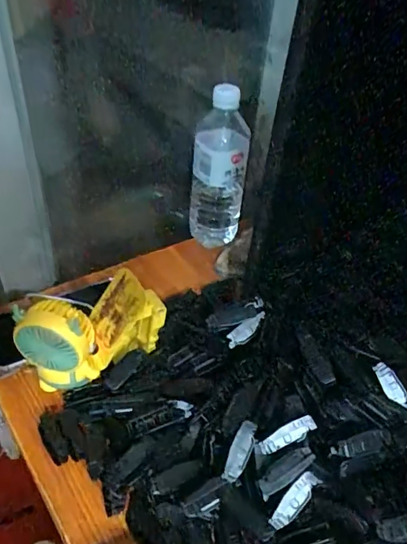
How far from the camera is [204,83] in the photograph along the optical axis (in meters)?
0.575

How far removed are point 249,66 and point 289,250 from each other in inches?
8.76

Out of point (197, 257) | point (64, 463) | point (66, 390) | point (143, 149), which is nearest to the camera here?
point (64, 463)

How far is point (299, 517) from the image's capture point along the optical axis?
334 mm

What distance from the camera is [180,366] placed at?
440 millimetres

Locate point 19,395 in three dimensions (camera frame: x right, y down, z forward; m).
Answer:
(-0.187, 0.126, 0.468)

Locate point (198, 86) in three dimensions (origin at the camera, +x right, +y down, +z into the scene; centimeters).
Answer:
(-0.6, -22.7, 58.6)

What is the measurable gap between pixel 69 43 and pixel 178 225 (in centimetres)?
27.9

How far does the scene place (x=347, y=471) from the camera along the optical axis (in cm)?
33.7

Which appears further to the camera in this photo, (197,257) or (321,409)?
(197,257)

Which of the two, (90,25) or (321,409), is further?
(90,25)

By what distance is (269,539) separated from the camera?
0.333 m

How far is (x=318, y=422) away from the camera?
0.369 metres

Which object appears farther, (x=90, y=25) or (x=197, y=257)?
(x=197, y=257)

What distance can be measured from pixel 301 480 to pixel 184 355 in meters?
0.159

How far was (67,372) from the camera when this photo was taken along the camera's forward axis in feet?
1.457

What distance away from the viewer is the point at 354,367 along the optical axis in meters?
0.410

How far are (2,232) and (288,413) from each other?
0.849m

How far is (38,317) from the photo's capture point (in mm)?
403

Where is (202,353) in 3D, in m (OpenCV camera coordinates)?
(0.000, 0.079, 0.440)

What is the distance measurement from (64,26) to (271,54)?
0.744 feet

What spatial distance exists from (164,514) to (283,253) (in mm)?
283

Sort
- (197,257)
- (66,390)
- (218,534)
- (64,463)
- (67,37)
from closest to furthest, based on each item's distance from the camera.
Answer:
(218,534)
(64,463)
(66,390)
(67,37)
(197,257)
